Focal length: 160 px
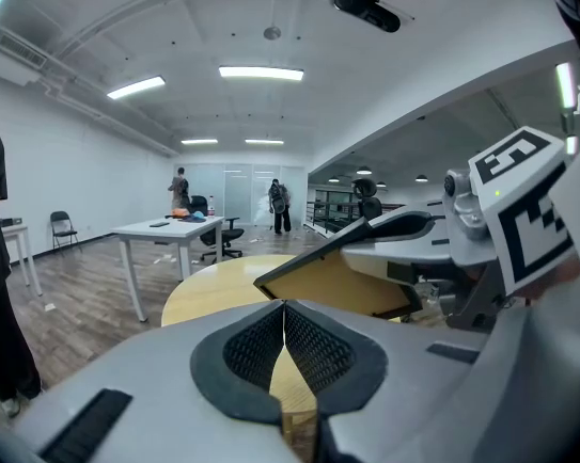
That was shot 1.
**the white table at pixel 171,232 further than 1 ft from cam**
Yes

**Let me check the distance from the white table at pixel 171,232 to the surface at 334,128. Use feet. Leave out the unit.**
14.0

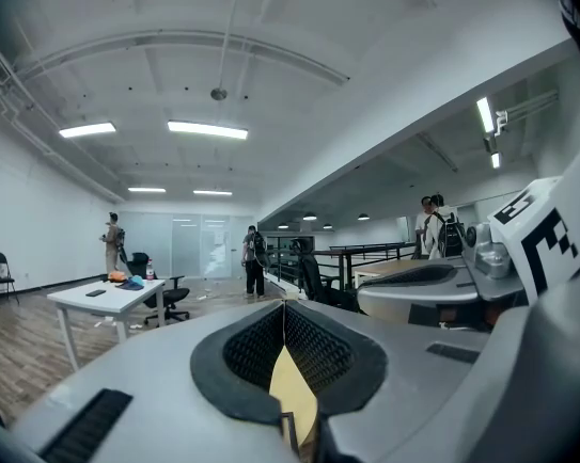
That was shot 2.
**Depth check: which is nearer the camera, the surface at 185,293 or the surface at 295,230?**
surface at 185,293

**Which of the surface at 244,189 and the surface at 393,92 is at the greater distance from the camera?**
surface at 244,189

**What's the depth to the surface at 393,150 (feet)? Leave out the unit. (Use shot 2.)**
12.4

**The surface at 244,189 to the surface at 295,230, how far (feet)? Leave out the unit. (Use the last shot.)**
9.5

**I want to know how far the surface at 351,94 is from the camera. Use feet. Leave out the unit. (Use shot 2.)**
5.8

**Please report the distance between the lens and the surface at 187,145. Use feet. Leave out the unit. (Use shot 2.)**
11.0

